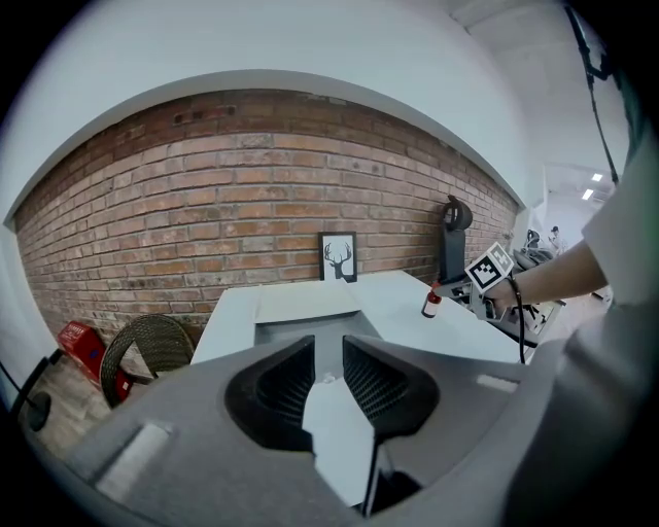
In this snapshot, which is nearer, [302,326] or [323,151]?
[302,326]

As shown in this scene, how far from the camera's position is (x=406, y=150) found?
564 mm

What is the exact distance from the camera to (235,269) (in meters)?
0.515

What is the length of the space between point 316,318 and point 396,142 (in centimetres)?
74.5

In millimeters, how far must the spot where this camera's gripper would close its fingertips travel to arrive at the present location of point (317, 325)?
272

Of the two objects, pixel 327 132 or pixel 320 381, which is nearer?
pixel 320 381

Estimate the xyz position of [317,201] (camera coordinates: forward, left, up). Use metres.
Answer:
(0.533, 0.043, 0.215)

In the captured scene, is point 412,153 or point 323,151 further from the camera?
point 412,153

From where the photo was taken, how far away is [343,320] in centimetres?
37.1

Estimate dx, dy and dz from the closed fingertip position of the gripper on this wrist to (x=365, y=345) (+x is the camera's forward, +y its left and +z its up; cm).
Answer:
(-1.9, -1.5, -0.1)

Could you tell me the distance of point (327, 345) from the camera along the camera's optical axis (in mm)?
333

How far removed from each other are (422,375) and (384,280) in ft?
2.064

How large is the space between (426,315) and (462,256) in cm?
64.5

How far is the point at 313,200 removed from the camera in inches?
20.74

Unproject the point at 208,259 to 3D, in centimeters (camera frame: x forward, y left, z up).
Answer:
(47.2, 43.2, 0.5)

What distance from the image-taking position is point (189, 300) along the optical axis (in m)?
0.487

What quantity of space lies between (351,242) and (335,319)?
1.082 feet

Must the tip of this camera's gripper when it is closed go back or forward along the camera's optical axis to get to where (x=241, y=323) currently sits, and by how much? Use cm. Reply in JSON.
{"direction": "forward", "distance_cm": 26.0}

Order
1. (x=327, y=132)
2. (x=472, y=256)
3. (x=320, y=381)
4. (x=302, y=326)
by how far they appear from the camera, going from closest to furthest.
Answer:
(x=320, y=381) → (x=302, y=326) → (x=327, y=132) → (x=472, y=256)

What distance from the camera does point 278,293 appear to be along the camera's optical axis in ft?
1.248

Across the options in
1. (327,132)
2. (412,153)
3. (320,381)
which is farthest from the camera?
(412,153)

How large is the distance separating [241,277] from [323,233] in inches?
13.74

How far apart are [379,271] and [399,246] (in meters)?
0.155

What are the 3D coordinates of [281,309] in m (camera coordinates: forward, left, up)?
(0.330, 0.107, -0.108)

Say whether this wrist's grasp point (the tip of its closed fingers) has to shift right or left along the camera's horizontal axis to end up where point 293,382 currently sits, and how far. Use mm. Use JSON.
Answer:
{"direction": "left", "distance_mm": 30}

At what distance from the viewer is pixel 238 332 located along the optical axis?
0.337 m

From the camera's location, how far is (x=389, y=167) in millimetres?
570
